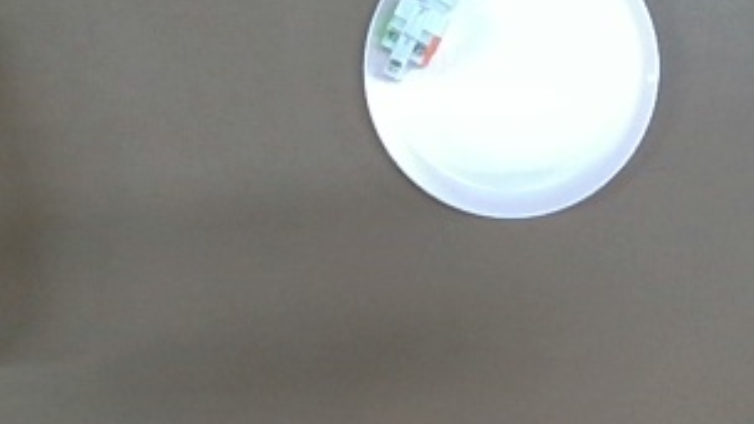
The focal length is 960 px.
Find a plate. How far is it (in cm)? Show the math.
Position in the image: (529, 107)
Endpoints: (363, 69), (658, 69)
Size in pixels = 658 - 363 = 295 px
Physical size ≈ 18.5 cm
Distance = focal length · physical size / size in pixels = 960 · 18.5 / 295 = 60.2 cm
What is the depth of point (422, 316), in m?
0.65
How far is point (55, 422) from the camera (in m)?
0.67
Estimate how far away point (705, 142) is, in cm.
61.9
